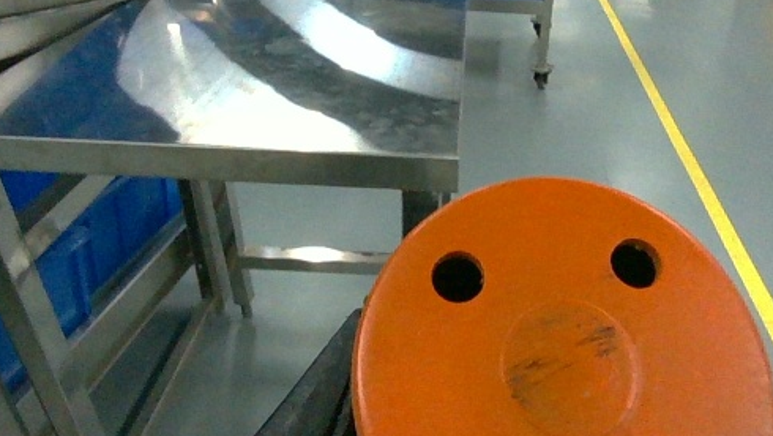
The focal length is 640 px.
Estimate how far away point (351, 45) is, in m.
0.889
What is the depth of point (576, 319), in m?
0.069
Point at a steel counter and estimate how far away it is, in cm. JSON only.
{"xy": [242, 92], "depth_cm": 73.3}
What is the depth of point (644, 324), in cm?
6.9
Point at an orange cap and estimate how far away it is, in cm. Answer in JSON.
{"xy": [565, 365], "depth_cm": 6.8}
